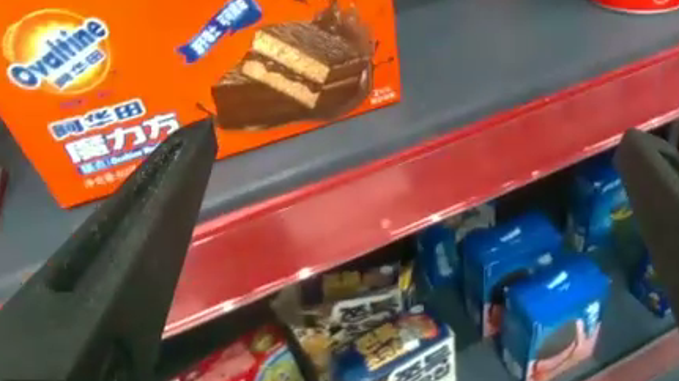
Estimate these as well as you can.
Prompt: Is the surface at column 37, row 216 nearer to the point the photo was taken from than the surface at column 164, row 257?
Response: no

Prompt: Is the surface at column 114, row 276 nearer to the point the photo was taken from than the surface at column 188, row 76?
Response: yes

Prompt: Quick one: depth of the surface at column 10, row 194? [centimeters]
Response: approx. 26.5 centimetres

Prompt: In this picture, how far from the camera is the surface at column 560, row 112? [centimeters]
Response: approx. 26.7 centimetres

Prompt: How far is the surface at column 164, row 257 located from the surface at column 114, row 276? [centimeters]
Response: approx. 1.7 centimetres

Prompt: How far is the surface at column 270, row 109 from where the picture was taken? [centimeters]
Response: approx. 25.2 centimetres

Prompt: How far apart, point to point, are the surface at column 37, row 216 and the surface at column 188, row 76? [centimeters]
Response: approx. 9.9 centimetres

